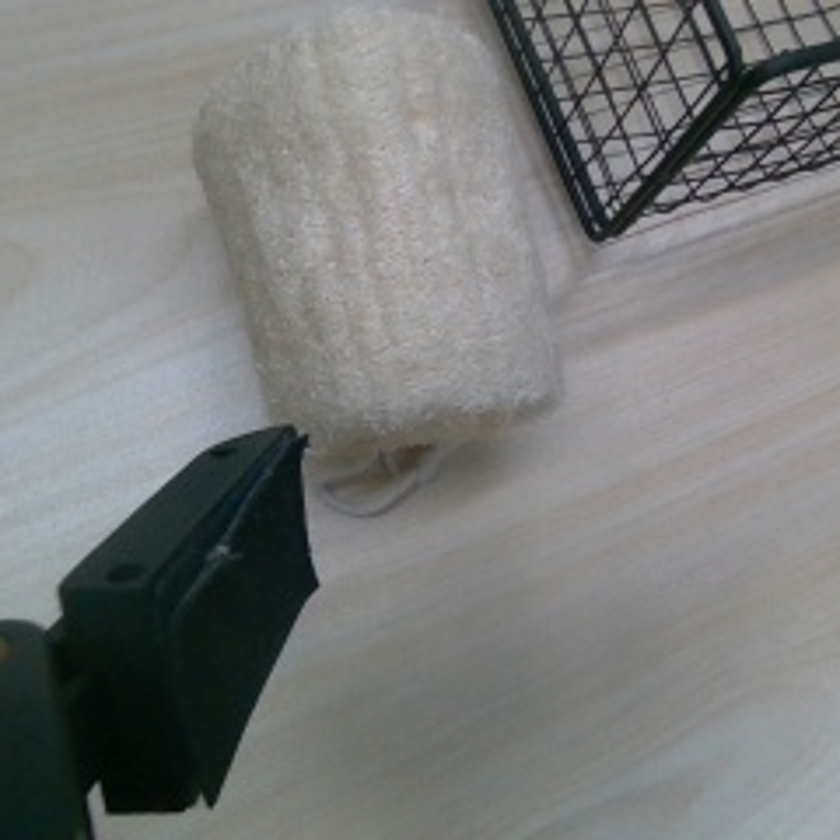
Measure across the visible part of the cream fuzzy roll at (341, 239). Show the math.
Physical size ~ 5.6 cm
Opposite edges: (230, 262), (518, 203)
Size in pixels = sqrt((518 - 230)**2 + (262 - 203)**2) = 294 px
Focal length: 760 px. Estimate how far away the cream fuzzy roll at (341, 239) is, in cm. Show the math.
Distance from the camera = focal length * physical size / size in pixels = 760 * 5.6 / 294 = 14.5 cm
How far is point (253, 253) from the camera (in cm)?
13.9
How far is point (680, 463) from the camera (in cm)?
20.6
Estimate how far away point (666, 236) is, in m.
0.218
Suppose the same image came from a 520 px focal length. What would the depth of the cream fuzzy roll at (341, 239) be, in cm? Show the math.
Distance from the camera = focal length * physical size / size in pixels = 520 * 5.6 / 294 = 9.9 cm
